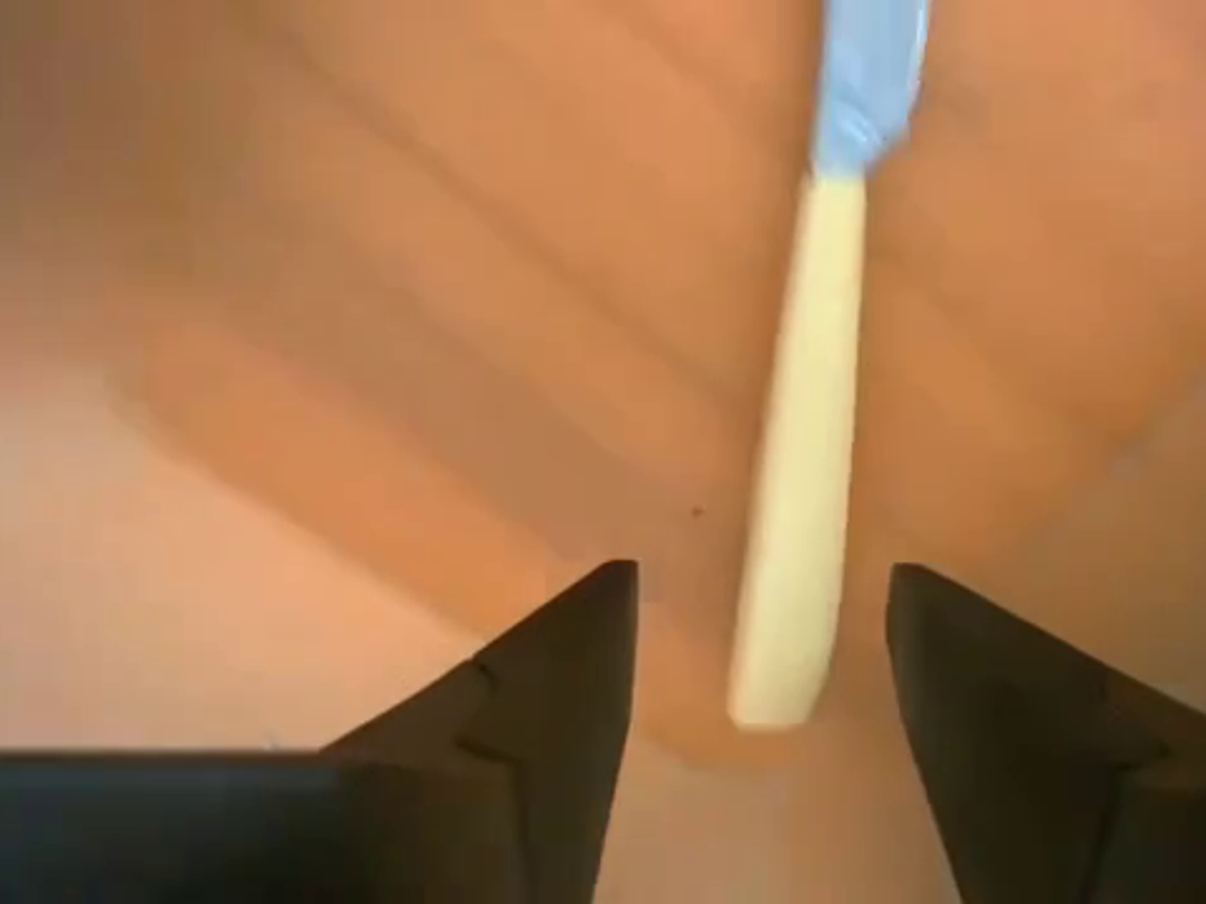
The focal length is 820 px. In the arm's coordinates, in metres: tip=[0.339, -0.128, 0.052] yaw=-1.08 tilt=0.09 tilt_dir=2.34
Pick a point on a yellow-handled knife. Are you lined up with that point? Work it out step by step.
Yellow-handled knife: at (800, 453)
Where the gripper would land: (777, 450)
Gap right in the image ~ 0.004 m
Gap up in the image ~ 0.000 m
Image right, in the arm's axes = (cos(yaw), sin(yaw)) = (cos(-1.08), sin(-1.08)) = (0.471, -0.882)
Image up, in the arm's axes = (-sin(yaw), cos(yaw)) = (0.882, 0.471)
Move = gap right * image right + gap up * image up = 0.004 * (0.471, -0.882) + 0.000 * (0.882, 0.471) = (0.002, -0.004) m
Target = tip + move = (0.339, -0.128) + (0.002, -0.004) = (0.341, -0.132) m
Distance to move = sqrt(0.002**2 + (-0.004)**2) = 0.004 m
Lined up (within 0.02 m)? 0.004 < 0.02, so yes
